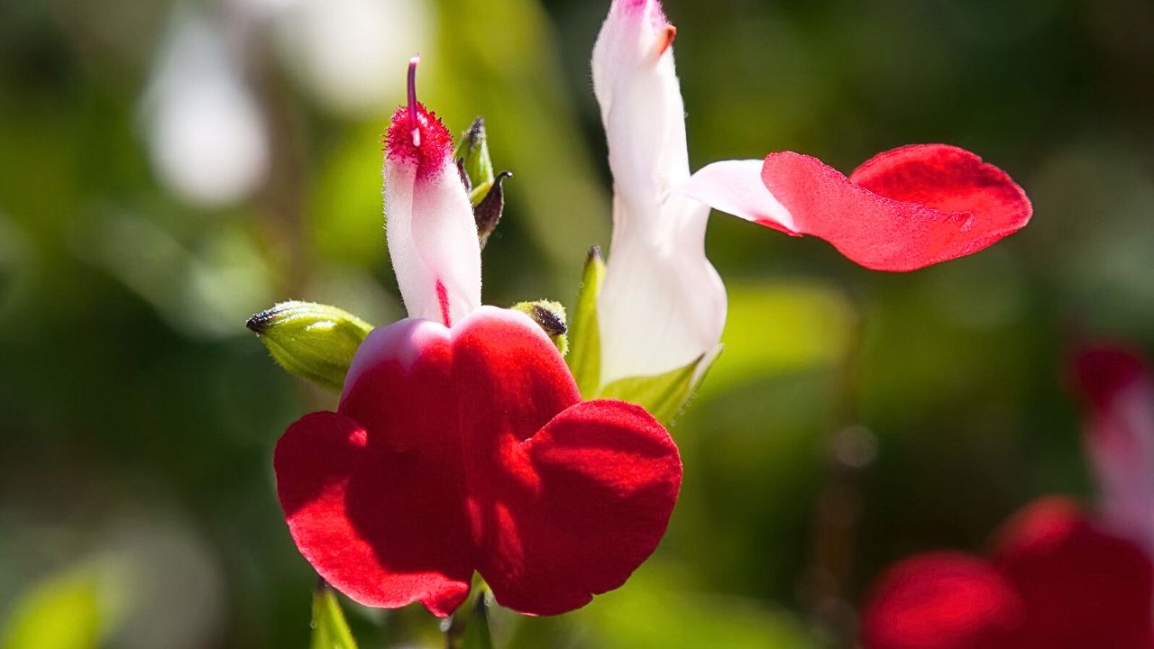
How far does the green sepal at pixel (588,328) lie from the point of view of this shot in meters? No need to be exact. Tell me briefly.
0.10 m.
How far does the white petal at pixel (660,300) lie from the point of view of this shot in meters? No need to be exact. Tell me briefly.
0.10 m.
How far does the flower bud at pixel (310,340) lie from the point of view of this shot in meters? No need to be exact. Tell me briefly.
0.10 m.
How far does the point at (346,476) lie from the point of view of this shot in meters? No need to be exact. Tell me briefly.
0.09 m.
